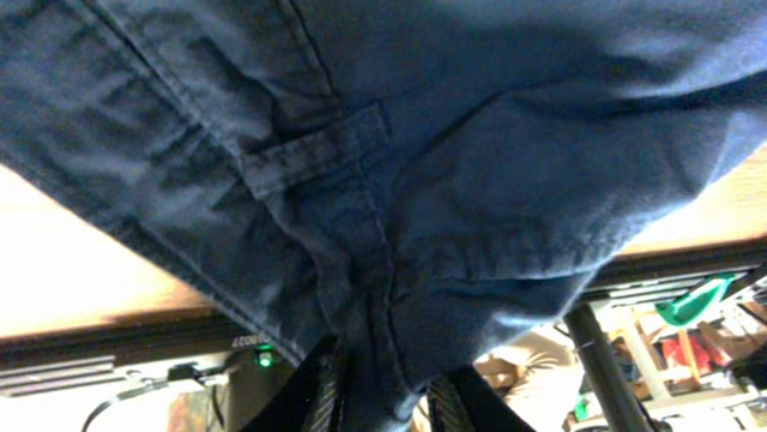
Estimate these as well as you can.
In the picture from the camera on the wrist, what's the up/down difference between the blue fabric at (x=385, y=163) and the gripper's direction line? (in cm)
2.5 cm up

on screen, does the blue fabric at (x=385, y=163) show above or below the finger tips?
above

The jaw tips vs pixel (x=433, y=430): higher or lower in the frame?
higher

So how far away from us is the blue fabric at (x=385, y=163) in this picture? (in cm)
14.8 cm

